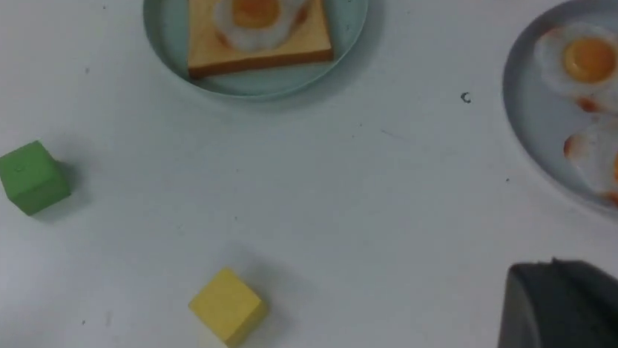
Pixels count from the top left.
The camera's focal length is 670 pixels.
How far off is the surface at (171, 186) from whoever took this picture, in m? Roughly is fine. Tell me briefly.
The depth of the surface at (171, 186) is 0.51m.
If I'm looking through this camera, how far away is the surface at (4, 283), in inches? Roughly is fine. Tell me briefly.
The surface at (4, 283) appears at a camera distance of 19in.
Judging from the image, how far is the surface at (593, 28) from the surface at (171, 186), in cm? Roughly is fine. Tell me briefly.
The distance separating the surface at (593, 28) and the surface at (171, 186) is roughly 35cm.
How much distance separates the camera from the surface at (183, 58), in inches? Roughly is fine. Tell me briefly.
Relative to the camera, the surface at (183, 58) sits at a depth of 22in.
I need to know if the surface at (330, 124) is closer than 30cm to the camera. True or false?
False
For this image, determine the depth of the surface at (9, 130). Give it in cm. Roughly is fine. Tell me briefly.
The camera is separated from the surface at (9, 130) by 53cm.
